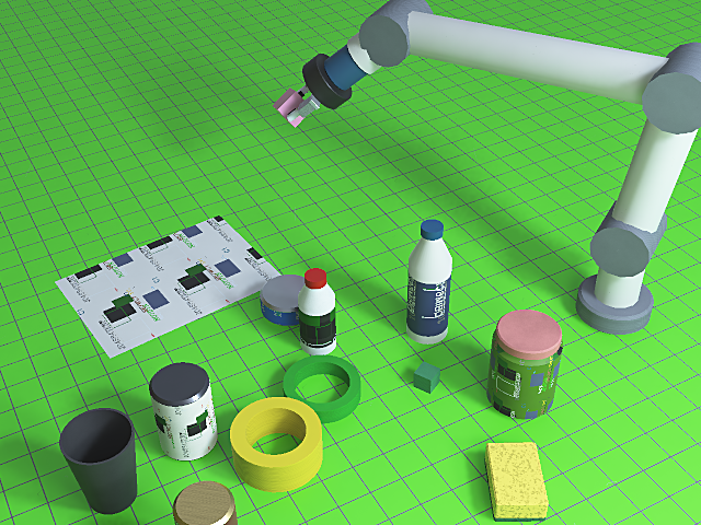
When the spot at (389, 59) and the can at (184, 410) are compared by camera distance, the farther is the spot at (389, 59).
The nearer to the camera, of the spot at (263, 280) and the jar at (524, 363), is the jar at (524, 363).
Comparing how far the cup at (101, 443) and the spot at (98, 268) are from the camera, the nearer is the cup at (101, 443).
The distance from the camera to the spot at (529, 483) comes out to one hundred twelve centimetres.
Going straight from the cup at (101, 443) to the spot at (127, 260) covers forty-three centimetres.
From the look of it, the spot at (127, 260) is one hundred fifty-one centimetres from the camera.
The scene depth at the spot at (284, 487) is one hundred fifteen centimetres.
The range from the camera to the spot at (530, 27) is two hundred fourteen centimetres.
